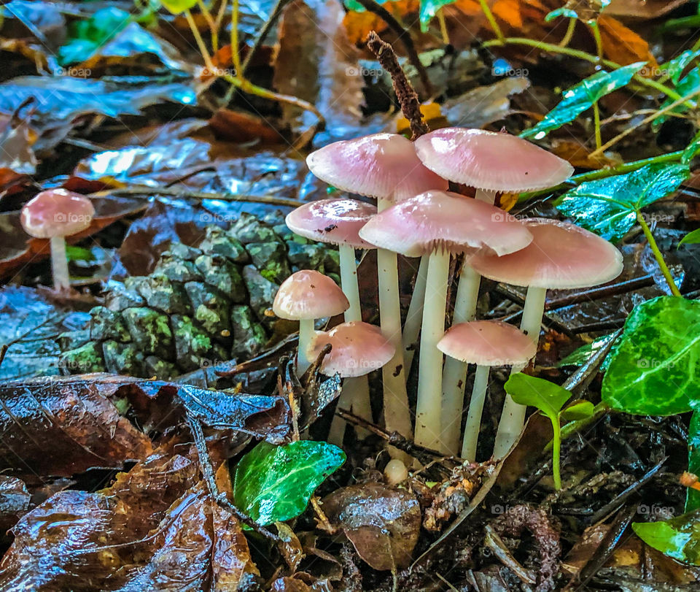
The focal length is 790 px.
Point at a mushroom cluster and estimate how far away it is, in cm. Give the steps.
Location: (437, 244)
Edges: (399, 431), (469, 131)
Span in pixels = √((469 − 399)² + (431 − 131)²) = 308 px
True span ≈ 6.9 cm
Depth = focal length × true span / span in pixels = 790 × 6.9 / 308 = 17.7 cm
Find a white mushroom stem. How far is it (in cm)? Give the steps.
Location: (453, 364)
Edges: (447, 452), (482, 189)
Span in pixels = √((482 − 447)² + (452 − 189)²) = 265 px
True span ≈ 6.6 cm
Depth = focal length × true span / span in pixels = 790 × 6.6 / 265 = 19.7 cm
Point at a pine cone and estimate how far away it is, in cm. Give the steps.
Location: (196, 302)
Edges: (63, 368), (327, 245)
Span in pixels = √((327 − 63)² + (368 − 245)²) = 291 px
True span ≈ 8.2 cm
Depth = focal length × true span / span in pixels = 790 × 8.2 / 291 = 22.3 cm
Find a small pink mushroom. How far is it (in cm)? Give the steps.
Location: (389, 186)
Edges: (370, 136), (407, 436)
Span in pixels = √((407 − 370)² + (436 − 136)²) = 302 px
True span ≈ 6.9 cm
Depth = focal length × true span / span in pixels = 790 × 6.9 / 302 = 18.0 cm
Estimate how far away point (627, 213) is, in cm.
18.8
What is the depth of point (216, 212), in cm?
28.4
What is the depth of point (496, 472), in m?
0.168
